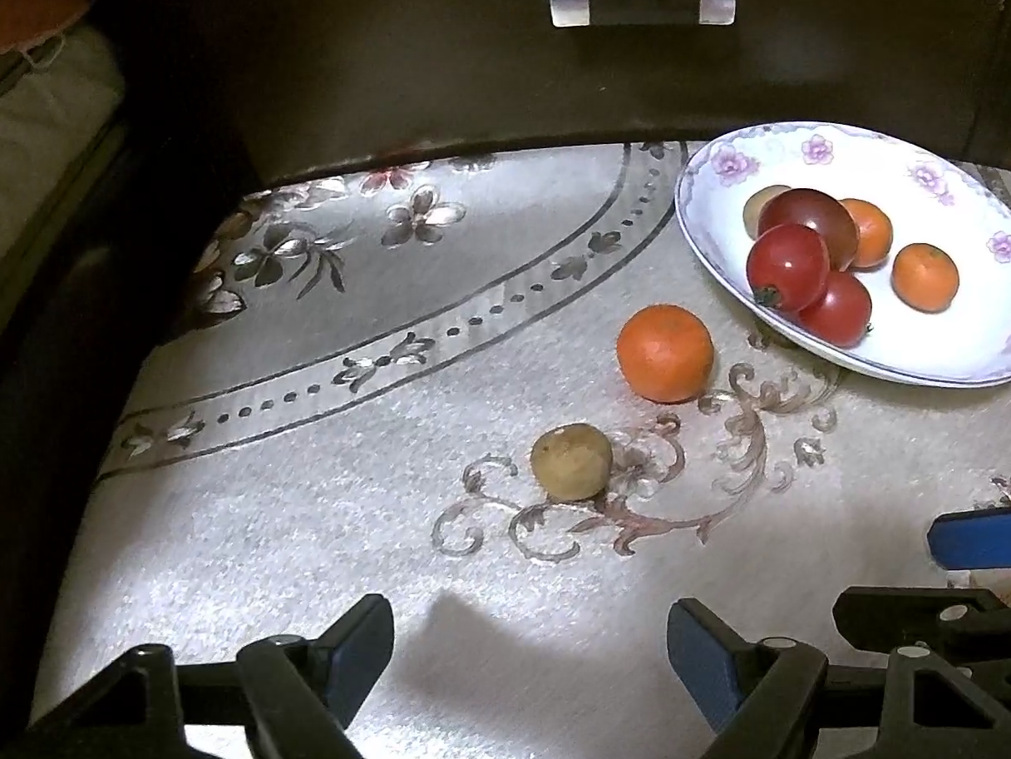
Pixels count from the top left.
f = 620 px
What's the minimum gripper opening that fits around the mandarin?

35 millimeters

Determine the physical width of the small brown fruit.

25 millimeters

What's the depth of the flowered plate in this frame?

212 millimeters

